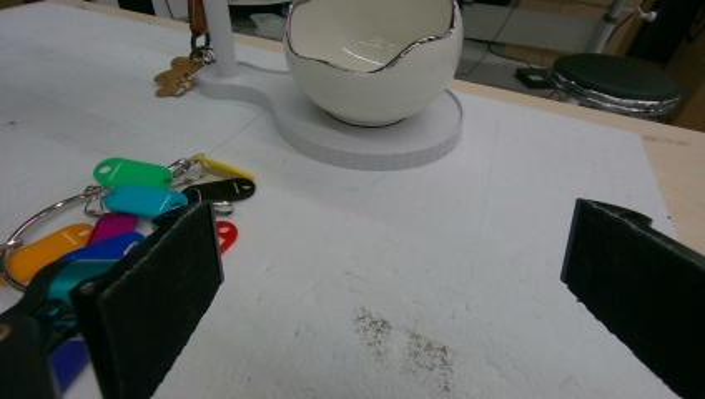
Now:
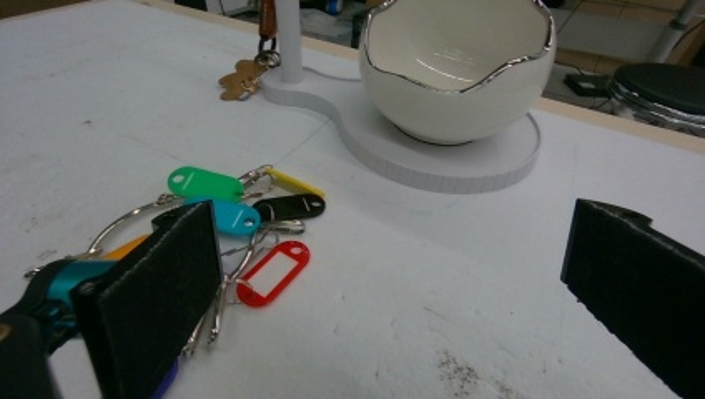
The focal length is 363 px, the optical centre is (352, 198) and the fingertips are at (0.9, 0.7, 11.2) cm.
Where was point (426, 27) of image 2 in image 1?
[349, 17]
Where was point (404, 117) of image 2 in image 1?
[331, 101]
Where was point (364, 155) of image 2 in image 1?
[295, 140]
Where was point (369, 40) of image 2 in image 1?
[291, 29]
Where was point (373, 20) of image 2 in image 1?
[294, 10]
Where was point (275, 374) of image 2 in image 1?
[197, 341]
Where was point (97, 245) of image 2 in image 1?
[17, 237]
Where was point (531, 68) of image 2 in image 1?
[439, 48]
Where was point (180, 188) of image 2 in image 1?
[107, 179]
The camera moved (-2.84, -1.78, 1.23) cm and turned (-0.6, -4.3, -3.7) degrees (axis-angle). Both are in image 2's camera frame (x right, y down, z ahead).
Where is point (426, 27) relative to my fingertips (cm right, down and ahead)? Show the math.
In image 1: (349, 17)
Lens distortion: small
Without the rotation = (349, 17) rotated by (0.6, 4.3, 3.7) degrees = (388, 13)
Shift in x = 388 - 426 = -38 px
Pixels from centre = 388 - 352 = 36 px
Depth = (focal length * move right - pixels from centre * move ahead) / shift = (363 * (-2.84) - 36 * 1.23) / (-38) = (-1030.92 - 44.28) / (-38) = -1075.2 / (-38) = 28.3 cm
Right of the camera = (x - centre x) * depth / focal length = (426 - 352) * 28.3 / 363 = 5.8 cm
Down from the camera = (y - centre y) * depth / focal length = (27 - 198) * 28.3 / 363 = -13.3 cm
Offset = (right, down, depth) - fingertips = (5.8, -13.3, 28.3) - (0.9, 0.7, 11.2) = (4.9, -14.0, 17.1) cm
Would the fingertips close on that exact spot? no
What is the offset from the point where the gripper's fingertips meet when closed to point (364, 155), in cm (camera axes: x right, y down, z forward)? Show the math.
In image 1: (295, 140)
Lens distortion: small
Without the rotation = (295, 140) rotated by (0.6, 4.3, 3.7) degrees = (326, 134)
Shift in x = 326 - 364 = -38 px
Pixels from centre = 326 - 352 = -26 px
Depth = (focal length * move right - pixels from centre * move ahead) / shift = (363 * (-2.84) - (-26) * 1.23) / (-38) = (-1030.92 - (-31.98)) / (-38) = -998.94 / (-38) = 26.3 cm
Right of the camera = (x - centre x) * depth / focal length = (364 - 352) * 26.3 / 363 = 0.9 cm
Down from the camera = (y - centre y) * depth / focal length = (155 - 198) * 26.3 / 363 = -3.1 cm
Offset = (right, down, depth) - fingertips = (0.9, -3.1, 26.3) - (0.9, 0.7, 11.2) = (0.0, -3.8, 15.1) cm
Would the fingertips close on that exact spot? no
